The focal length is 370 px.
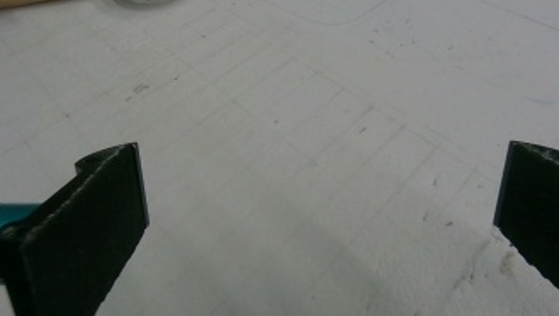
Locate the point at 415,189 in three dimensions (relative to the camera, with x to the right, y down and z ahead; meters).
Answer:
(0.061, 0.014, 0.166)

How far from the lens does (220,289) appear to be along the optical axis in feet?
0.474

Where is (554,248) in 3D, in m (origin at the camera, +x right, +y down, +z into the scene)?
(0.055, 0.018, 0.074)

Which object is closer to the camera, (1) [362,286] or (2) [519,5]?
(1) [362,286]

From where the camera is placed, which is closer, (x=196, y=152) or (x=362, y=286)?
(x=362, y=286)

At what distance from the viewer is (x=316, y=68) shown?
21.4 cm

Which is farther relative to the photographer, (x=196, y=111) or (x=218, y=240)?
(x=196, y=111)

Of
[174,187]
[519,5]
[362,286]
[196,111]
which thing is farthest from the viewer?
[519,5]

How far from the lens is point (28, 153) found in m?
0.187

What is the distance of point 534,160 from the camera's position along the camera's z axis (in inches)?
2.97

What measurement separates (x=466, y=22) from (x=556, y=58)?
0.180ft

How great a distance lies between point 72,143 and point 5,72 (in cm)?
8.5

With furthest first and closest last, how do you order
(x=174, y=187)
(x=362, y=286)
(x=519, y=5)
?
(x=519, y=5) > (x=174, y=187) > (x=362, y=286)

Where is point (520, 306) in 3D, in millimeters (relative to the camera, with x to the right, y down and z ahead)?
(88, 54, 136)

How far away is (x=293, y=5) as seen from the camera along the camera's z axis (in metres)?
0.252

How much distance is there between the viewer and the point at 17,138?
0.193m

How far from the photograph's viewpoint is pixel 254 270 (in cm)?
14.8

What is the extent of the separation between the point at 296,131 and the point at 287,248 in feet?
0.202

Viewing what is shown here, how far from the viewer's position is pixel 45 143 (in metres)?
0.190

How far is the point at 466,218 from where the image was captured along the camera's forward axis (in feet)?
0.515

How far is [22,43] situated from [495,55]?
0.984ft

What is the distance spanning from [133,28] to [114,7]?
0.108 feet

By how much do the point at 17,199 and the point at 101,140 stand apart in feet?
0.147
